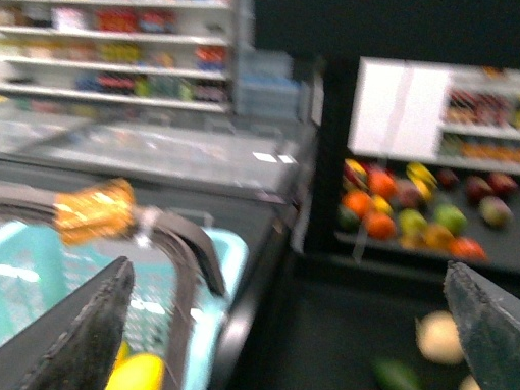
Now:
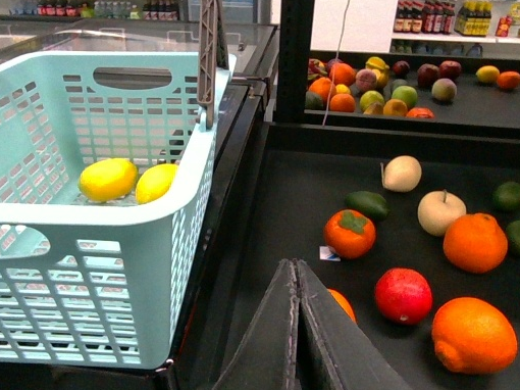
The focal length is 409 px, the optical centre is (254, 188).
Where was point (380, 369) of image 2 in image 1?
on the gripper
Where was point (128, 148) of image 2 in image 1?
hidden
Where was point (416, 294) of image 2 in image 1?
out of view
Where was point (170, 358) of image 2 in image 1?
out of view
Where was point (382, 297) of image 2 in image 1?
out of view
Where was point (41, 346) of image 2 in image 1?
out of view
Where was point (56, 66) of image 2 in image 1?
hidden
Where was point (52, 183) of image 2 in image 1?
hidden
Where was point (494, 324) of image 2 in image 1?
out of view
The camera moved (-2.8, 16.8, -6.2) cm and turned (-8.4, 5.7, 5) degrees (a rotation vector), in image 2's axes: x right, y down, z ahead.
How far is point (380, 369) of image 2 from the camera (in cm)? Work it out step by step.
Same point in image 1: it moves with the camera, so can't triangulate
Depth: about 6.6 cm
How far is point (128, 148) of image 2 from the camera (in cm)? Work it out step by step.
Same point in image 1: hidden, so can't triangulate
Depth: about 60.1 cm
